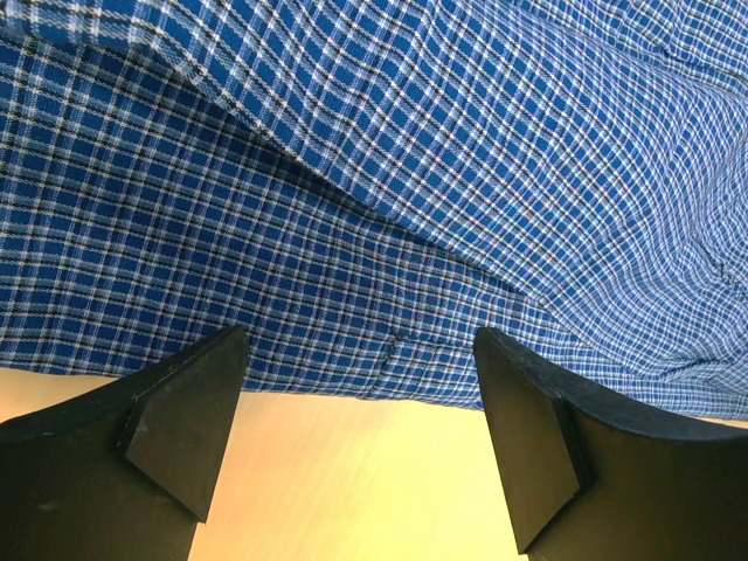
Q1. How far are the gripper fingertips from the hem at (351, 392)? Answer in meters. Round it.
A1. The hem at (351, 392) is 0.03 m away.

